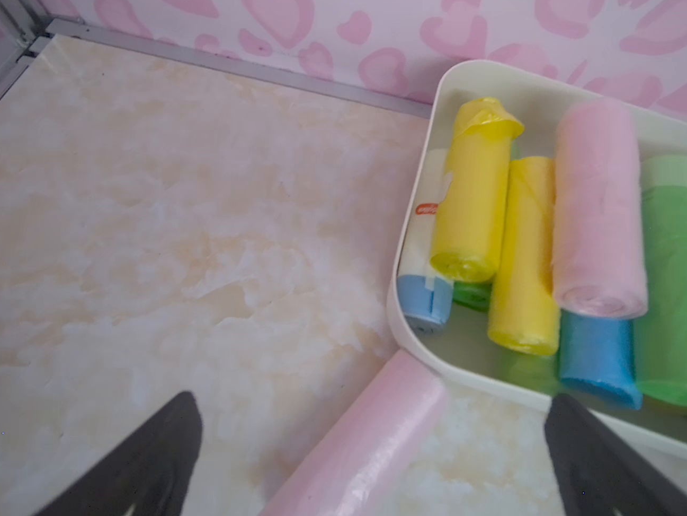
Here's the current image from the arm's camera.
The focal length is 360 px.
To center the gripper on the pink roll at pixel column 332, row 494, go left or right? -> left
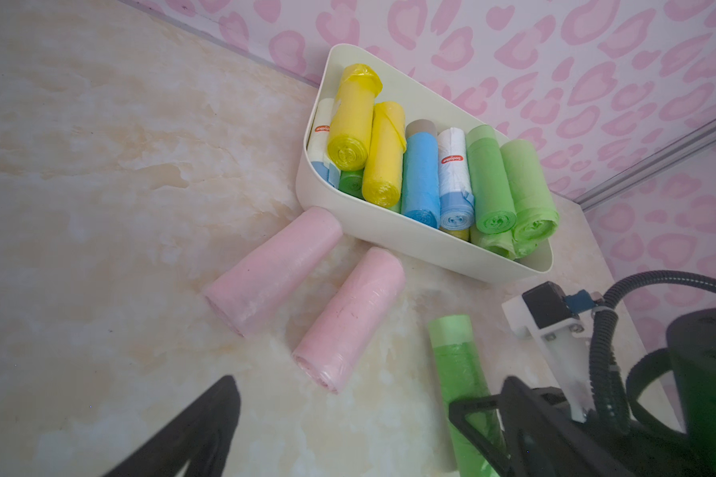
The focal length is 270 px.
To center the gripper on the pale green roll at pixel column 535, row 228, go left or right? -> right
